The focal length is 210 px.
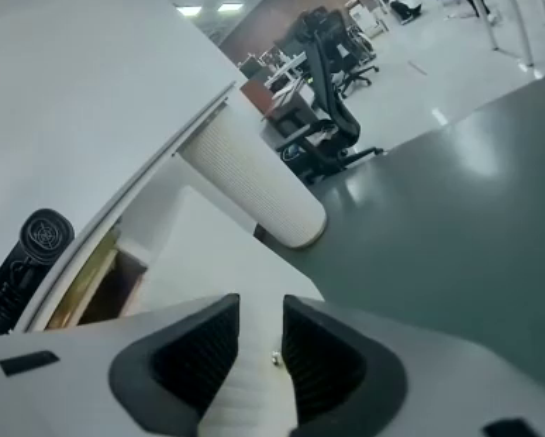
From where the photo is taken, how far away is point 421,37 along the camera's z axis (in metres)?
1.944

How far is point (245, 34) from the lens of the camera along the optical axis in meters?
4.255

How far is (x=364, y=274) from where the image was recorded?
0.719 meters

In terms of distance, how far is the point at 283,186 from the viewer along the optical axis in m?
0.853

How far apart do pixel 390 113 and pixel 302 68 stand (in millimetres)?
2821

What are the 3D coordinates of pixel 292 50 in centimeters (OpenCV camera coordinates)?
(35.6, -273.2, 285.1)

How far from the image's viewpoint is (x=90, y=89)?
0.692 meters

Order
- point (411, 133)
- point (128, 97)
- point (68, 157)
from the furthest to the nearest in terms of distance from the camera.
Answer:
point (411, 133)
point (128, 97)
point (68, 157)

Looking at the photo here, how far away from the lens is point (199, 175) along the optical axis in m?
1.098

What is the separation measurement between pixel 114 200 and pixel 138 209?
0.634m

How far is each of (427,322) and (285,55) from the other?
12.958 ft

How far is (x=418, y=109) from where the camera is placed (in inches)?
54.34

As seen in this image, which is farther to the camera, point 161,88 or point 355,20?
point 355,20

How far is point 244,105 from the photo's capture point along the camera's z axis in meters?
1.589

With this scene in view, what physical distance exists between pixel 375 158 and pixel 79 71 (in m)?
1.566

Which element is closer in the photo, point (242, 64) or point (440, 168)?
point (440, 168)

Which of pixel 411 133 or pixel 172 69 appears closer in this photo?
pixel 172 69

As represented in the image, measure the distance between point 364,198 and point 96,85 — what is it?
1395 mm

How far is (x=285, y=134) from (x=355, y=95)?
4.703 feet

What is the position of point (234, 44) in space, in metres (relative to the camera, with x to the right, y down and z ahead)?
(-0.962, -4.533, 4.443)

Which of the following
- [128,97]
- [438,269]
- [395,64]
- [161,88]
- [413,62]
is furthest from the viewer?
[395,64]

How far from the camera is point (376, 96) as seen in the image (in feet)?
6.395

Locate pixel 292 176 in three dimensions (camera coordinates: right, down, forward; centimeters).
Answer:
(8.6, -17.7, 89.6)
